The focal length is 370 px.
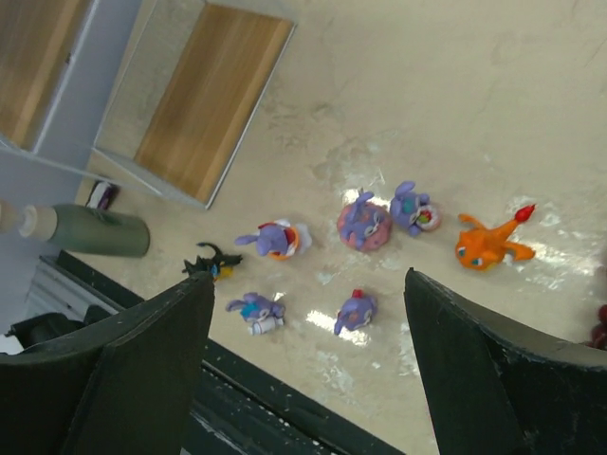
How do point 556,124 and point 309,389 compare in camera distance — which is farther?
point 309,389

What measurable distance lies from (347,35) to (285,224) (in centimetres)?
26.9

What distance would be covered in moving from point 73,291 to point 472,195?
676 mm

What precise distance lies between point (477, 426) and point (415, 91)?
0.42 m

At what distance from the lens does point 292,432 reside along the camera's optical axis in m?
0.45

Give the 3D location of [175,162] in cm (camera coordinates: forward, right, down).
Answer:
(58.4, -21.2, -11.1)

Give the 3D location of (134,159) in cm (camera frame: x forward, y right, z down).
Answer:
(64.0, -30.5, -12.7)

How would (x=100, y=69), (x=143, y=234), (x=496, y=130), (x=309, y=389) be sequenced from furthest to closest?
(x=100, y=69) > (x=143, y=234) > (x=309, y=389) > (x=496, y=130)

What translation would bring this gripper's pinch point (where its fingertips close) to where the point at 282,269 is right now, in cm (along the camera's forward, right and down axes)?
(33.7, -3.6, 2.9)

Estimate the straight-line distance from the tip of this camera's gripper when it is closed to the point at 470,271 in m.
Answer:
0.29

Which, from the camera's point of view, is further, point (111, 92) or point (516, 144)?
point (111, 92)

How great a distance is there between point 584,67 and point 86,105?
77.4 cm

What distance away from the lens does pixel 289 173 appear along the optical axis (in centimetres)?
50.1

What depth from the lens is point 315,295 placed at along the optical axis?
461 mm

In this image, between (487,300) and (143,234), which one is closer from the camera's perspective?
(487,300)

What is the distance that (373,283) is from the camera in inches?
16.93

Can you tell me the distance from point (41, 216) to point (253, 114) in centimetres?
31.1

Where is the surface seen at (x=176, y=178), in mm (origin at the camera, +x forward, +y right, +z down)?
(577, -208, -85)

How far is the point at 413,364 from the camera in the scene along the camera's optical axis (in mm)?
398

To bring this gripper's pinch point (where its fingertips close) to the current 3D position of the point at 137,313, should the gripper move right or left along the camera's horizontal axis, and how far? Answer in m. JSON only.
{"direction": "left", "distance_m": 0.044}

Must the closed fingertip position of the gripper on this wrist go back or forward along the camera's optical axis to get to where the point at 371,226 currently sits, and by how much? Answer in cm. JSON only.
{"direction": "forward", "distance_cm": 24.2}

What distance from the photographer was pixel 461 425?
0.09 meters

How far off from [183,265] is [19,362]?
1.759ft

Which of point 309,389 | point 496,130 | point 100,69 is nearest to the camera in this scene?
point 496,130

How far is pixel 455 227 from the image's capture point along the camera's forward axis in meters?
0.40

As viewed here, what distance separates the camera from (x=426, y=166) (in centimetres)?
42.1

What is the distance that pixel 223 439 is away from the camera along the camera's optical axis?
0.48 m
